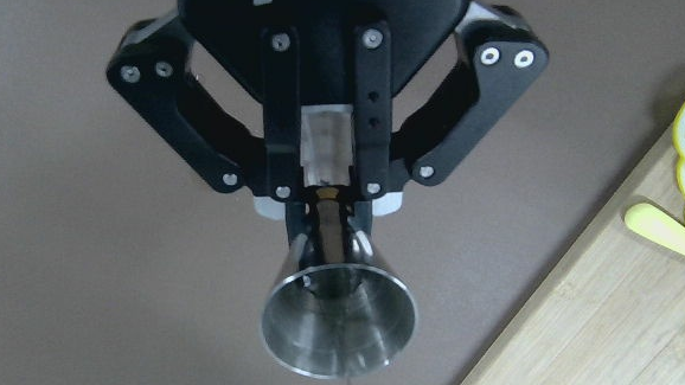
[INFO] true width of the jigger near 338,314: 4.5cm.
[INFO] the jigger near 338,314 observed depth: 18.6cm.
